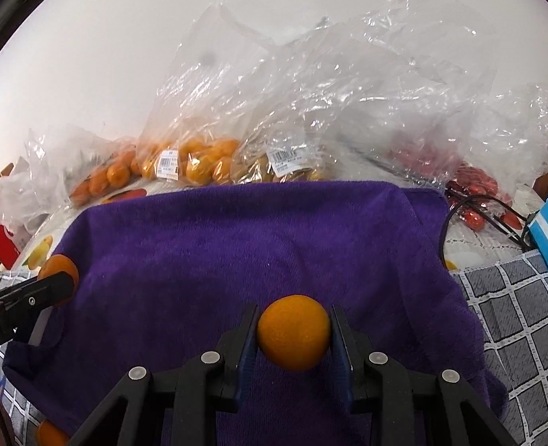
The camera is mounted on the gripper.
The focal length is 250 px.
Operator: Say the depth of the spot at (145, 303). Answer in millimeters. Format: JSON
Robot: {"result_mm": 160}
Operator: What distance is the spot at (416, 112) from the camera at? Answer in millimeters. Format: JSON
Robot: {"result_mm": 164}
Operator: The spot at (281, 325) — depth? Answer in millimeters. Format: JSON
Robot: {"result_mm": 94}
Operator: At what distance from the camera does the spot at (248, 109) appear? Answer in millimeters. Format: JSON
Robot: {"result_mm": 271}
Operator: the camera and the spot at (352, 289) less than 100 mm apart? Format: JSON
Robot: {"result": false}
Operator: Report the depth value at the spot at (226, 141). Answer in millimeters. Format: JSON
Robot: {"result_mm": 288}
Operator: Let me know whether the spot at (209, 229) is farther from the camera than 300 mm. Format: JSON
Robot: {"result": false}
